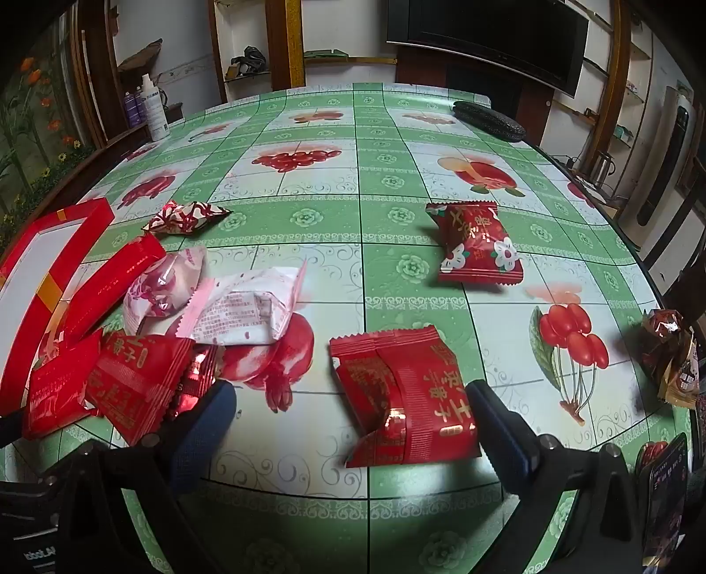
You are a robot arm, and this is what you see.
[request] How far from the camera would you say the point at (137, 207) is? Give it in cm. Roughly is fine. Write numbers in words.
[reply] Twenty-two centimetres
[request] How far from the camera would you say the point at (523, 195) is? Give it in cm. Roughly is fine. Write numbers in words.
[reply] Twenty-two centimetres
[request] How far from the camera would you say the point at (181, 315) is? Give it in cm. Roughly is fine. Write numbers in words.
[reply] Twelve centimetres
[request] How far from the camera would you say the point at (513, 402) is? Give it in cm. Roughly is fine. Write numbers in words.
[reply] Eleven centimetres
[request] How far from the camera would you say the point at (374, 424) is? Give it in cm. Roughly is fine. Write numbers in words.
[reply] Nine centimetres
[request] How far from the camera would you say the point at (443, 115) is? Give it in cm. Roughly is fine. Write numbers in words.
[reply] Thirty-nine centimetres
